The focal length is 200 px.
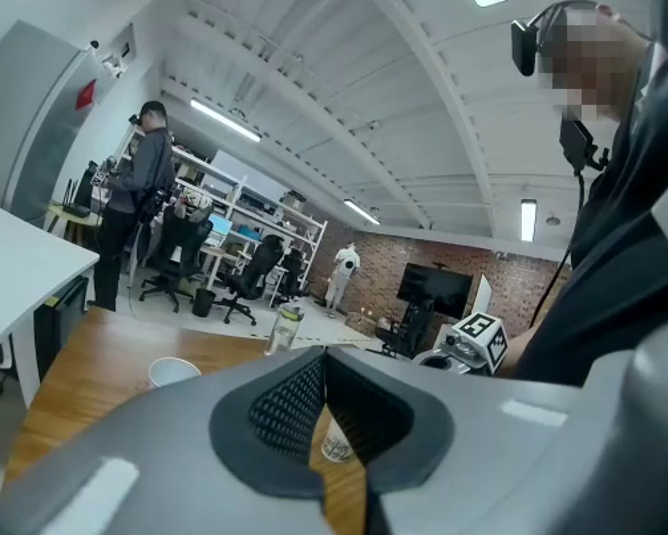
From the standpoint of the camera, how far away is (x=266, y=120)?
257.4cm

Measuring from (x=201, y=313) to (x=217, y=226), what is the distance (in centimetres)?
116.9

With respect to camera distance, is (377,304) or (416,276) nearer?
(416,276)

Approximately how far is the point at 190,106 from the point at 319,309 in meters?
4.81

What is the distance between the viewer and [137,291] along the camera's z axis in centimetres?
160.8

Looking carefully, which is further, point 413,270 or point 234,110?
point 413,270

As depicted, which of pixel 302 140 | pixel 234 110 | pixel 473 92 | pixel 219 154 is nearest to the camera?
pixel 473 92

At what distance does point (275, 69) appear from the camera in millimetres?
1544

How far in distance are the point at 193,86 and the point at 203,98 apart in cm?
26.9

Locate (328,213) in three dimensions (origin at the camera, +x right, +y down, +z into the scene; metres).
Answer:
(-0.120, -1.292, 4.649)

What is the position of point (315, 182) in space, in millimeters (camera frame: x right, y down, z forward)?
(-380, -1785, 3974)

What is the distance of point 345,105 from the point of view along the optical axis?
1.90m

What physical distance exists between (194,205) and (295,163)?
252.1cm

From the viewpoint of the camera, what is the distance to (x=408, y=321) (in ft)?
11.85

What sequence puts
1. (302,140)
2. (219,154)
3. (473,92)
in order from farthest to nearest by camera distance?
(219,154)
(302,140)
(473,92)

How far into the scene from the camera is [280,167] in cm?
360.4

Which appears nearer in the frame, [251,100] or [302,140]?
[251,100]

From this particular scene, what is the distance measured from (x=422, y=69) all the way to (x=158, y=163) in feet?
7.17

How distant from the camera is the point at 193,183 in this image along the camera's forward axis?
108.21 inches

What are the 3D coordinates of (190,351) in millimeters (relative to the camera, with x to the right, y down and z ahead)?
(-332, 206, 396)

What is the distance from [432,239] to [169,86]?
5.60m

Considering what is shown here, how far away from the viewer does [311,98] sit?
190.6cm

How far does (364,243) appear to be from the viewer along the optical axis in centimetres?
512.3
